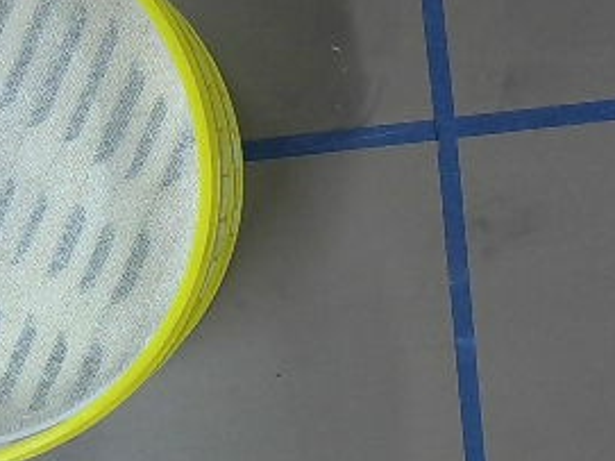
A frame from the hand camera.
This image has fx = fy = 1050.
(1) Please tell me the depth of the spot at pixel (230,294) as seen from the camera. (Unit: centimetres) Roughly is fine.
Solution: 51
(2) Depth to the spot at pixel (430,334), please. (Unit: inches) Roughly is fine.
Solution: 20
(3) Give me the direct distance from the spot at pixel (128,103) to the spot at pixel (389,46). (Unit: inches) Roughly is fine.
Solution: 6
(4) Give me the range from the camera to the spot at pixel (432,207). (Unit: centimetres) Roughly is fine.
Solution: 50
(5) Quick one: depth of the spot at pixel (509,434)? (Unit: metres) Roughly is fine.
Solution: 0.51
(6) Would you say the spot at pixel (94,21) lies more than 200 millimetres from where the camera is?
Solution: yes
